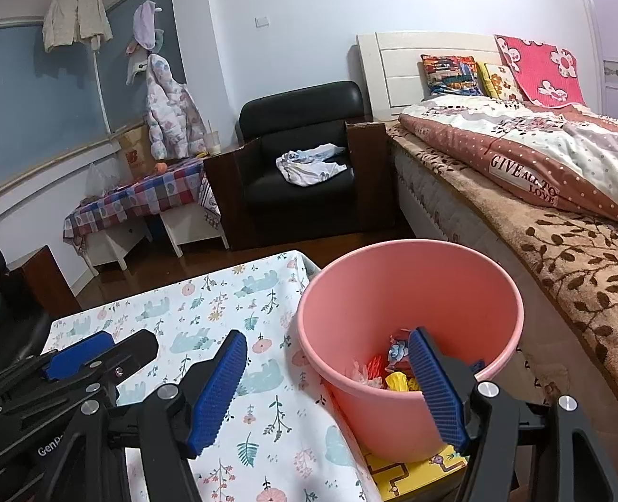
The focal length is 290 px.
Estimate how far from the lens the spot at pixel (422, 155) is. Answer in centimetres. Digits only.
84.9
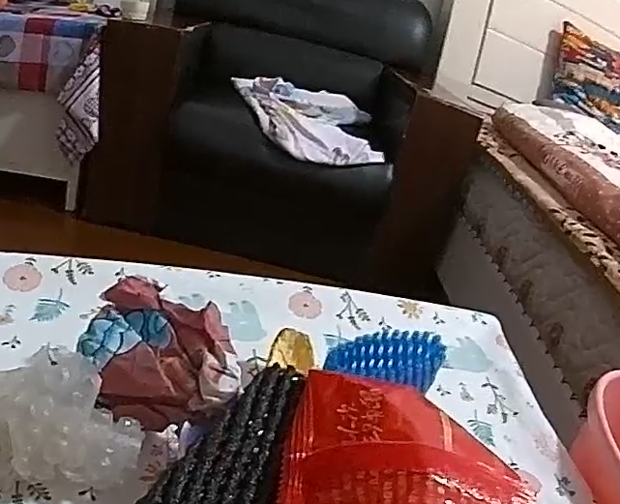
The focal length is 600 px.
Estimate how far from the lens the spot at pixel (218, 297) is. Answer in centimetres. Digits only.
38.1
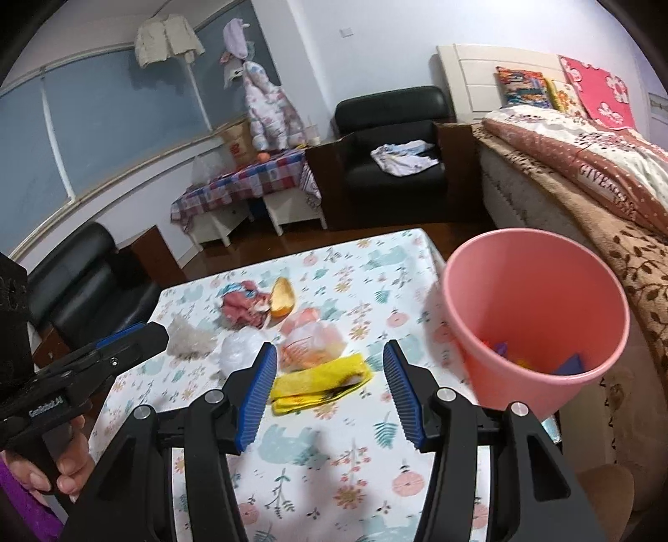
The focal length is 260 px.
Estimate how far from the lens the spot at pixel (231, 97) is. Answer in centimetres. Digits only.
180.8
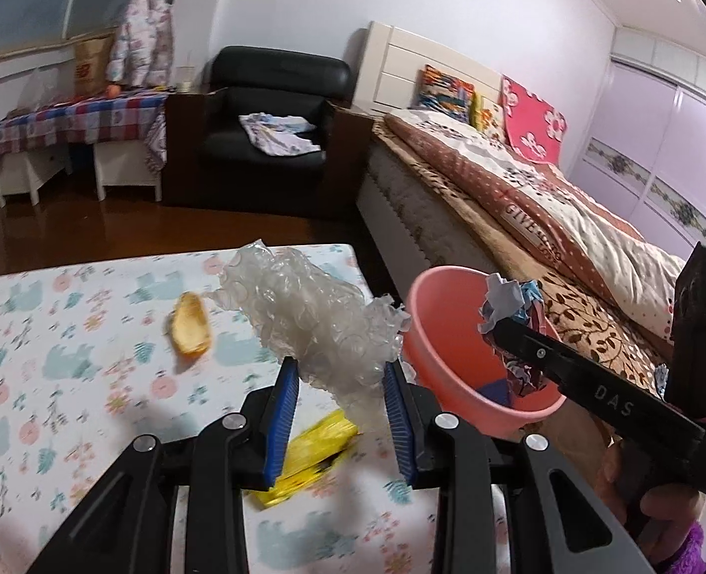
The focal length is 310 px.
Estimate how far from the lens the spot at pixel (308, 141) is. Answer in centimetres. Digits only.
121.1
